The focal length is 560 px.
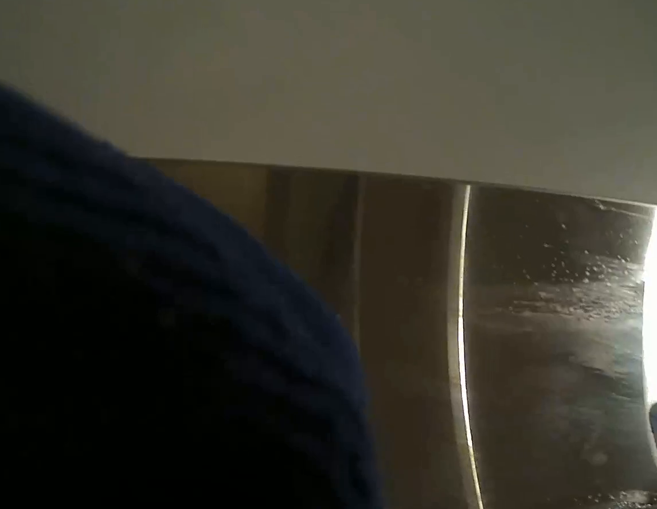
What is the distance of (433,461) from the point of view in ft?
0.423

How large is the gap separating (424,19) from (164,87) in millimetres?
158

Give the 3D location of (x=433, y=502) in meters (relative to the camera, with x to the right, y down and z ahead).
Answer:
(0.025, 0.057, 0.123)

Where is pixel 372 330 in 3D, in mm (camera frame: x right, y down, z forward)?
(12, 18, 143)

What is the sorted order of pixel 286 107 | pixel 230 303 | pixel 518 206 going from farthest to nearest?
pixel 286 107, pixel 518 206, pixel 230 303

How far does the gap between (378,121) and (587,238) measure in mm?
111

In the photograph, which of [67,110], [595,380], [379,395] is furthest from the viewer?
[67,110]

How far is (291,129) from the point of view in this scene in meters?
0.244

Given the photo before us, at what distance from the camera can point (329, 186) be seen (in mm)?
166

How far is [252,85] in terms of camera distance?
0.251m

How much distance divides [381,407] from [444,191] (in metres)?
0.076

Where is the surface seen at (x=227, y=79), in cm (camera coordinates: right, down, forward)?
(-4.3, -7.6, 24.8)

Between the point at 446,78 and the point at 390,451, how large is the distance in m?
0.222

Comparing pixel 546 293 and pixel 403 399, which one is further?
pixel 546 293

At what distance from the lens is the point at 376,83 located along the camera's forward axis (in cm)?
27.8

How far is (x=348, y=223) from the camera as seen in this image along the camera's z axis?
0.160 m

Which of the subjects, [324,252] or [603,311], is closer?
[324,252]

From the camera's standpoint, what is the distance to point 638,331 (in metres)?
0.174

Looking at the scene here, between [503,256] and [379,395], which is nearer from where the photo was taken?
[379,395]

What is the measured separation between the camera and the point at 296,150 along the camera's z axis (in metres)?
0.238

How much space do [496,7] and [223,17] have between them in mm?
176

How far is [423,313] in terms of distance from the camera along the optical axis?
0.497 feet
